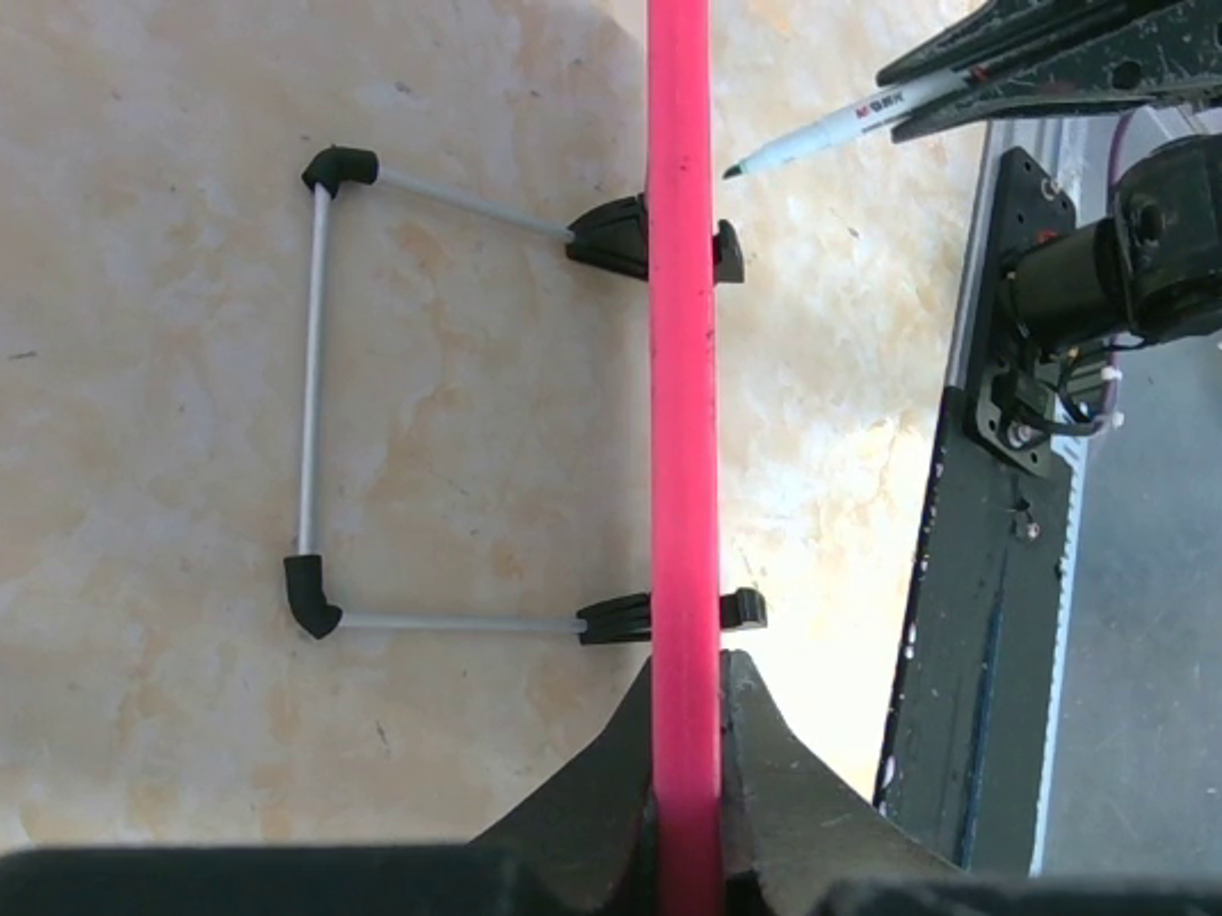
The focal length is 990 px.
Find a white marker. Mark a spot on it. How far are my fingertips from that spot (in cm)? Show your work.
Where the fingertips would meet: pixel (696, 677), depth ~ 14.9 cm
White marker: pixel (898, 101), depth ~ 30.2 cm
Forward = object depth - fingertip depth = 30.2 - 14.9 = 15.3 cm
Right of the fingertips ~ 6.2 cm
Down from the fingertips ~ -15.7 cm
Total distance = sqrt(forward**2 + right**2 + down**2) = sqrt(15.3**2 + 6.2**2 + (-15.7)**2) = 22.8 cm
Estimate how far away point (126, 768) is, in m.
0.264
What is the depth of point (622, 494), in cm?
38.2
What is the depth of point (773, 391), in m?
0.444
